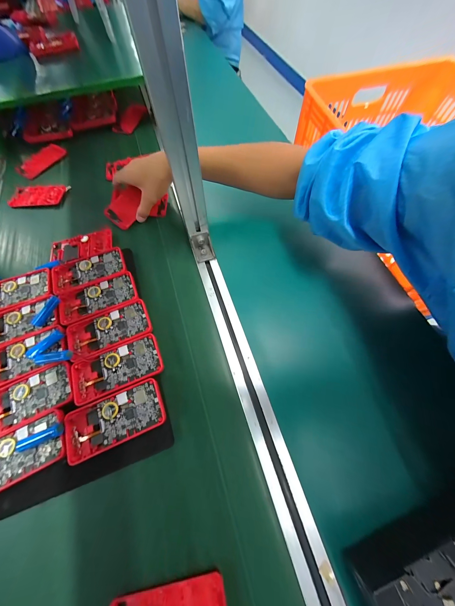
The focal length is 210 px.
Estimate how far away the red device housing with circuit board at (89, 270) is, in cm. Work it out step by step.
Endpoints: (52, 282), (124, 258)
Real span ≈ 14.0 cm
Span in pixels = √((124 - 52)² + (282 - 258)²) = 76 px
Depth = focal length · real span / span in pixels = 210 · 14.0 / 76 = 38.7 cm
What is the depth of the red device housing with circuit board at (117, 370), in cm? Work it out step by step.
Endpoints: (72, 387), (160, 353)
Real span ≈ 13.9 cm
Span in pixels = √((160 - 72)² + (387 - 353)²) = 94 px
Depth = focal length · real span / span in pixels = 210 · 13.9 / 94 = 31.1 cm
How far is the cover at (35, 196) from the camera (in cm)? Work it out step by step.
Endpoints: (11, 197), (65, 195)
Real span ≈ 12.7 cm
Span in pixels = √((65 - 11)² + (197 - 195)²) = 54 px
Depth = focal length · real span / span in pixels = 210 · 12.7 / 54 = 49.4 cm
